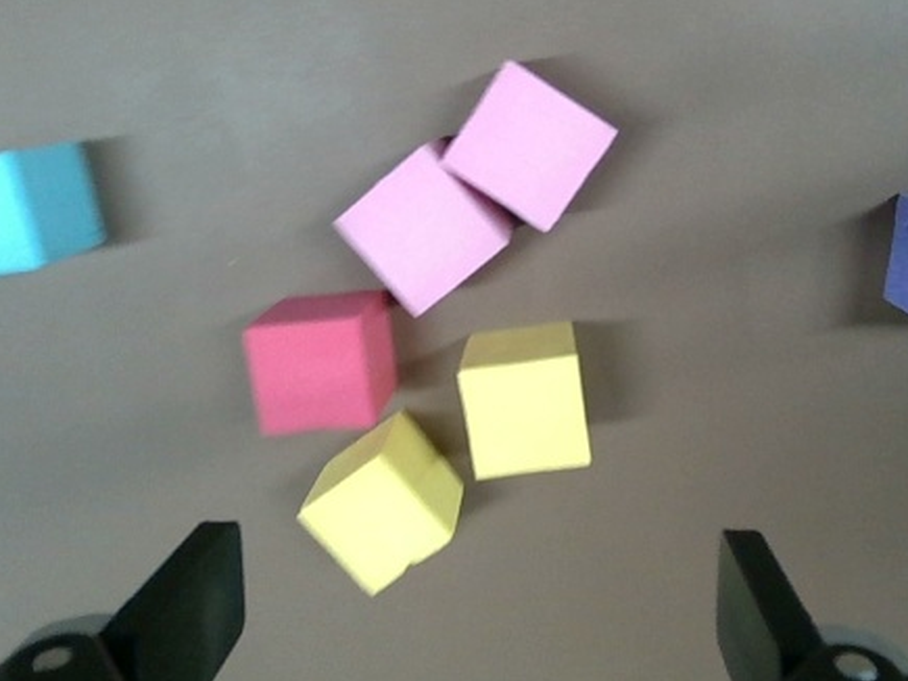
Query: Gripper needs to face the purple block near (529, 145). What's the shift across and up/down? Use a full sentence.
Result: Lining the jaws up with the purple block near (529, 145) requires a translation of 0.8 centimeters to the right and 9.9 centimeters up.
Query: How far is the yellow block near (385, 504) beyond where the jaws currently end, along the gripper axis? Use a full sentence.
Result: Only counting the approach direction, the yellow block near (385, 504) is forward of the fingertip plane by 26.2 centimeters.
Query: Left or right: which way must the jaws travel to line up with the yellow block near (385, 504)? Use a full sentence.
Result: With respect to the fingers, the yellow block near (385, 504) is located on the left.
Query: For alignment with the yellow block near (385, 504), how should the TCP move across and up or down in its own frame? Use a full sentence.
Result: Aligning the claw with the yellow block near (385, 504) in gripper coordinates takes 6.9 centimeters to the left and 9.0 centimeters down.
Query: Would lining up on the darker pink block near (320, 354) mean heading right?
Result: No
